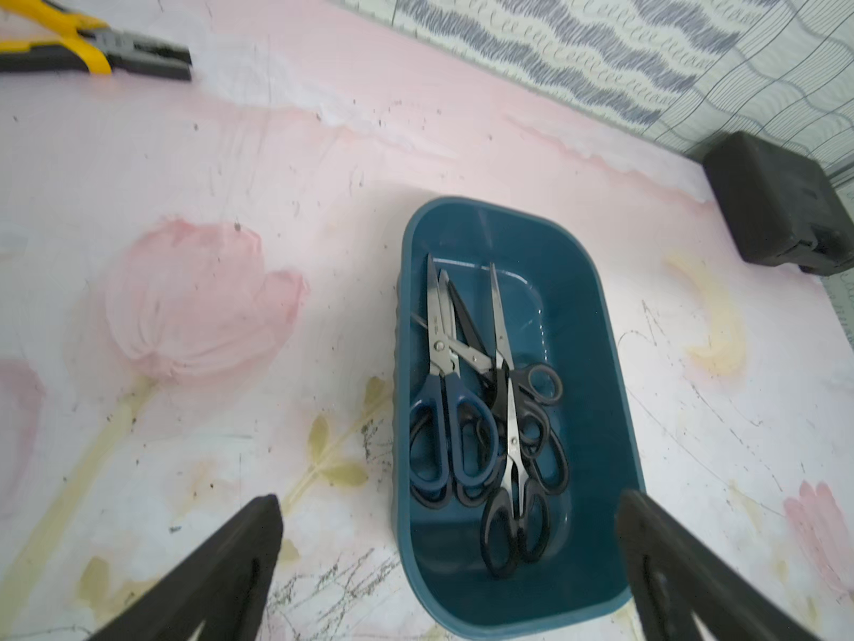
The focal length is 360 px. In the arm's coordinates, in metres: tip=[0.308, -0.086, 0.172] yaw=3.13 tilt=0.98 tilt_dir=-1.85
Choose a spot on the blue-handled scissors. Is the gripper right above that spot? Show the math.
Blue-handled scissors: pixel (443, 395)
Spot straight below the gripper: (358, 509)
Gap right in the image ≈ 0.053 m
Gap up in the image ≈ 0.071 m
Image right, in the arm's axes = (cos(yaw), sin(yaw)) = (cos(3.13), sin(3.13)) = (-1.000, 0.012)
Image up, in the arm's axes = (-sin(yaw), cos(yaw)) = (-0.012, -1.000)
Move = gap right × image right + gap up × image up = 0.053 × (-1.000, 0.012) + 0.071 × (-0.012, -1.000) = (-0.054, -0.070) m
Goal = tip + move = (0.308, -0.086) + (-0.054, -0.070) = (0.254, -0.156) m
Length of the move = √((-0.054)² + (-0.070)²) = 0.088 m
Lined up (within 0.02 m)? 0.088 ≥ 0.02, so no
